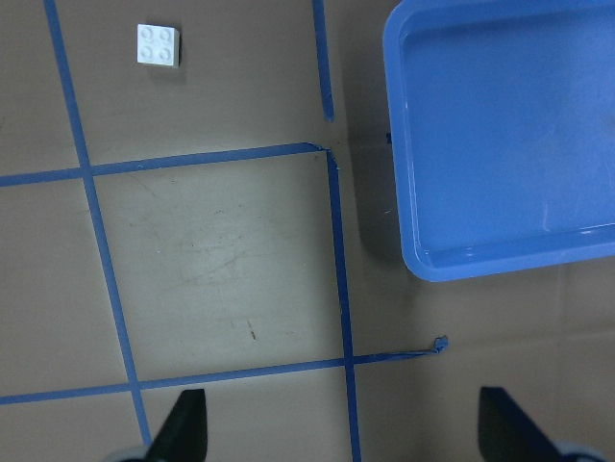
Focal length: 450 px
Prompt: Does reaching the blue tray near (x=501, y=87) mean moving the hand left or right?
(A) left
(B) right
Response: (B)

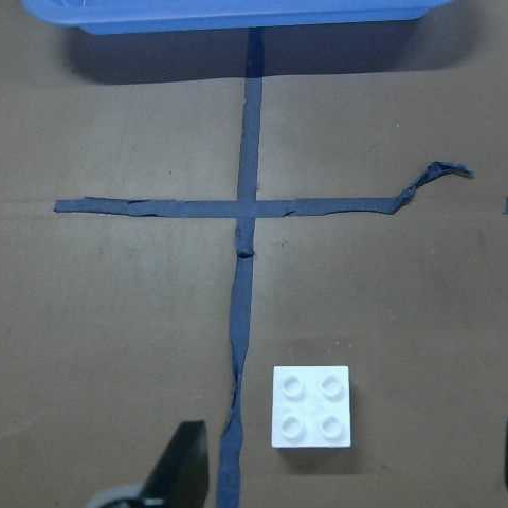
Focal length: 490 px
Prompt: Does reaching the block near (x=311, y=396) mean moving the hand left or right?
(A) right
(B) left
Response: (B)

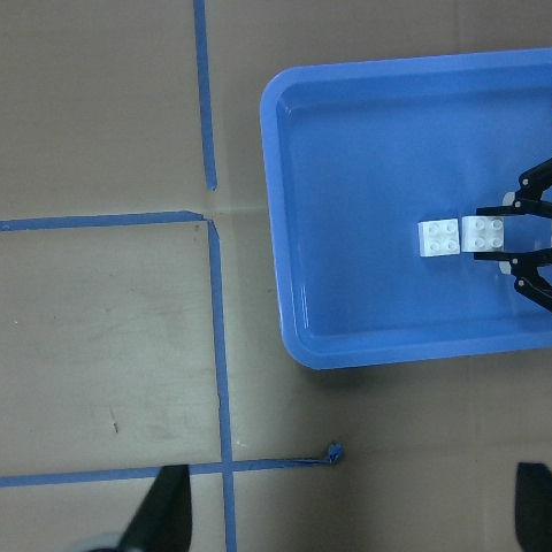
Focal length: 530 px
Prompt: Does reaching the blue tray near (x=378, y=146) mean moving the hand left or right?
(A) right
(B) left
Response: (A)

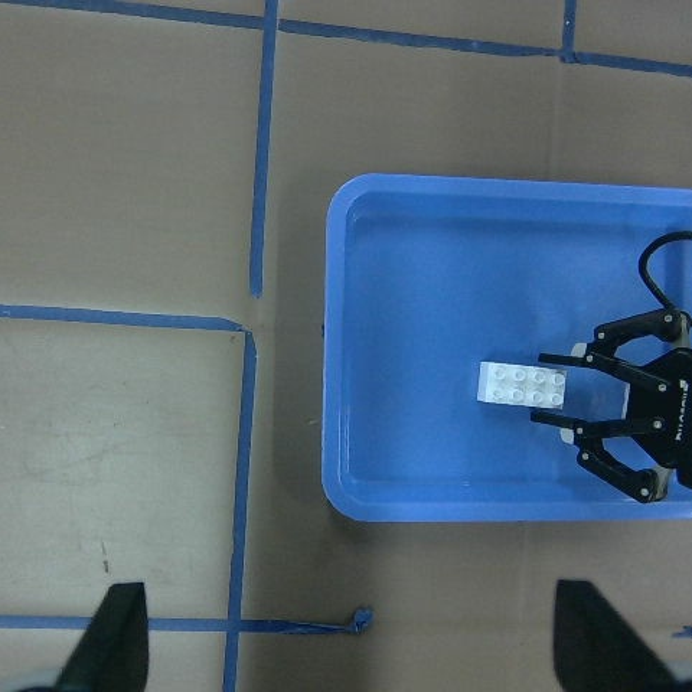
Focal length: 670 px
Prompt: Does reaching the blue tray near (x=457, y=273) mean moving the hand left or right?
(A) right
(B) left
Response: (A)

